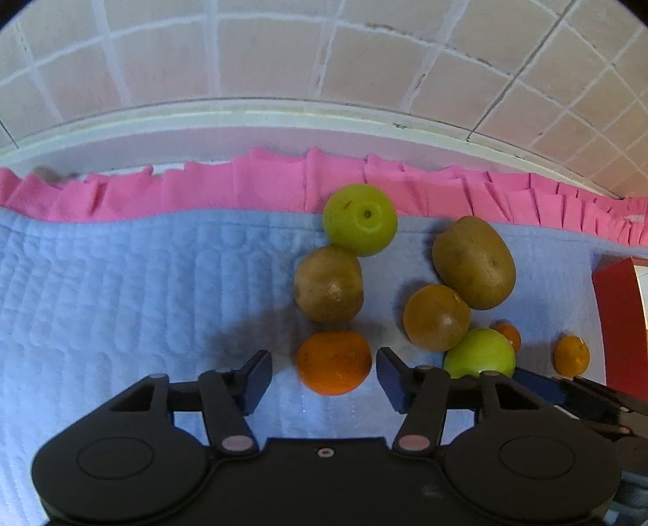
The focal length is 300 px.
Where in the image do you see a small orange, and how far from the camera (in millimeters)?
[571,356], 192 millimeters

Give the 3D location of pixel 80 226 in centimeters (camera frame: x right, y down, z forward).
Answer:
(-16.2, -3.7, 15.2)

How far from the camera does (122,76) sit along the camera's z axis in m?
0.138

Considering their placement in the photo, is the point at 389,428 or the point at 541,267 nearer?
the point at 389,428

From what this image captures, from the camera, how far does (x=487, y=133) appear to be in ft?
0.735

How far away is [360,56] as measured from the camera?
15.8 cm

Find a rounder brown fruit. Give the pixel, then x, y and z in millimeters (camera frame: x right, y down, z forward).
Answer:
(436, 316), at (66, 20, 167)

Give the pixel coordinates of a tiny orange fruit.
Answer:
(508,334)

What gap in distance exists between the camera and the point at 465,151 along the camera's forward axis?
0.233 metres

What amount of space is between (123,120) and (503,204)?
1.093 ft

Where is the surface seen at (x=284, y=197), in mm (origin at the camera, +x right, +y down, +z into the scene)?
(-26, -57, 196)

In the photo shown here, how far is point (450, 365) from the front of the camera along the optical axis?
0.554 feet

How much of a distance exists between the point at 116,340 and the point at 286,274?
105 mm

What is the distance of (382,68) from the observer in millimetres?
167

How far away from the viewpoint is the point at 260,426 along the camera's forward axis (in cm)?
15.2

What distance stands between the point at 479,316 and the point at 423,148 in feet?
0.472

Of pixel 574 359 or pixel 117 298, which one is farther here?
pixel 574 359

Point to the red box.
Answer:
[613, 315]

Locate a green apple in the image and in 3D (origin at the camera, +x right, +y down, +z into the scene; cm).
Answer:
(359, 218), at (2.0, -3.5, 16.4)

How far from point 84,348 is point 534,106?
14.40 inches

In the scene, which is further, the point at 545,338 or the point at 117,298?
the point at 545,338

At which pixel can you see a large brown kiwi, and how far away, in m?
(474, 261), 0.176 m

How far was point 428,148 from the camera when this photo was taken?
229mm
